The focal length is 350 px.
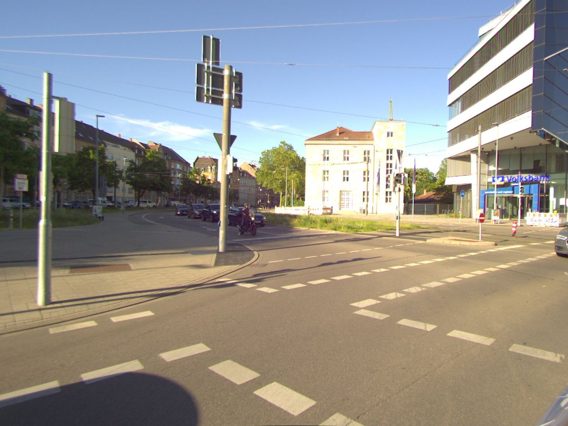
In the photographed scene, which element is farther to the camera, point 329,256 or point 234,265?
point 329,256

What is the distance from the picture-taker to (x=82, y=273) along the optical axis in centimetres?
805

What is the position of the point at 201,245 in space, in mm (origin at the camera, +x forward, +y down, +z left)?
(13614, 1213, 3147)

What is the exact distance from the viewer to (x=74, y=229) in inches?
733

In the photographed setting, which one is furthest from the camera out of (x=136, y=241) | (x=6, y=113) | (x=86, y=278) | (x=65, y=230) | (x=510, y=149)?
(x=6, y=113)

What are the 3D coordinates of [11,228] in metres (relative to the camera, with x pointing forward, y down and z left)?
(17.50, 0.72, 13.11)

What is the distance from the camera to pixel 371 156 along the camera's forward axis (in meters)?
61.3

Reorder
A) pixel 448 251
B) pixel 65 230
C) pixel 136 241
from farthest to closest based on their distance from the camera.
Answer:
pixel 65 230
pixel 136 241
pixel 448 251

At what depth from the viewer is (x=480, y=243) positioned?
1383 cm

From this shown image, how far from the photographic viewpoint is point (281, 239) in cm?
1686

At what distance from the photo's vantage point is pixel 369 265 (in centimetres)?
930

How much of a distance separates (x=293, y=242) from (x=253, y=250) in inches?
121

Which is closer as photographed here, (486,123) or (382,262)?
(382,262)

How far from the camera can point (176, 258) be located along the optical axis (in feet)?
34.0

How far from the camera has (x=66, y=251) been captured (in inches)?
429

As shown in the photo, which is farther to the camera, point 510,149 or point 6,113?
point 6,113

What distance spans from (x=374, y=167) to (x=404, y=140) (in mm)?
6582

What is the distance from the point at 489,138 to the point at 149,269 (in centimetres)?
3958

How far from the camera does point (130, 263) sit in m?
9.31

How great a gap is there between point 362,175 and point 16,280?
191ft

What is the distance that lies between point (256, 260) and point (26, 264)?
576 centimetres

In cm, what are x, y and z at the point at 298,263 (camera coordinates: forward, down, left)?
(999, 137, -41)

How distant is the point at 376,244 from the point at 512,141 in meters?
32.1
